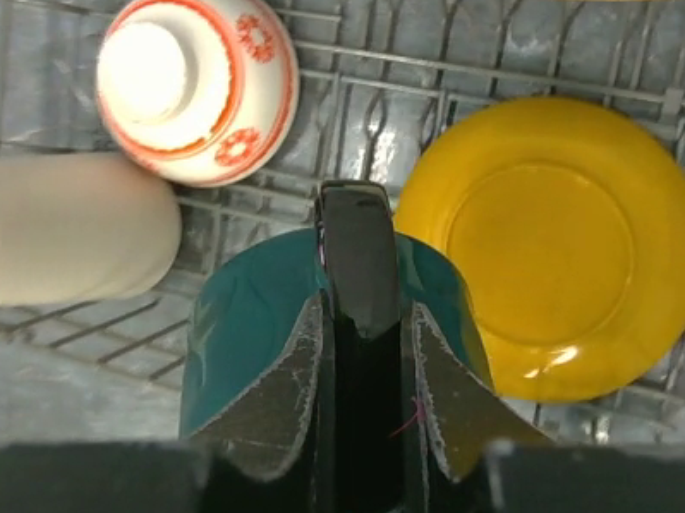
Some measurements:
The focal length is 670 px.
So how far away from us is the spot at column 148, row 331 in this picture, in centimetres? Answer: 43.9
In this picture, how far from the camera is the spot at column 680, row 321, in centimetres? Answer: 30.1
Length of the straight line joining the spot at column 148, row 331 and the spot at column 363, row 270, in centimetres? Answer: 33.6
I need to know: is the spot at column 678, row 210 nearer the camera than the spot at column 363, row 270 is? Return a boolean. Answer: False
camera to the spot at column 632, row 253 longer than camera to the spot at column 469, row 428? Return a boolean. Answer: True
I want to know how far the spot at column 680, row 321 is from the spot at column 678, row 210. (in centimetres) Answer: 5.2
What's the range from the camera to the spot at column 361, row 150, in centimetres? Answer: 36.5
